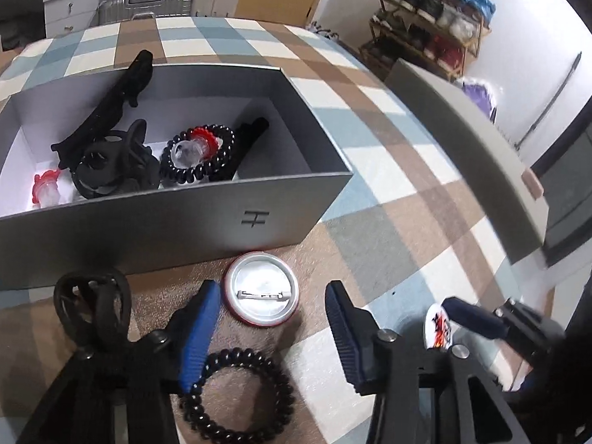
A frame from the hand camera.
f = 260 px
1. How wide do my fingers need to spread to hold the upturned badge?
1.6 in
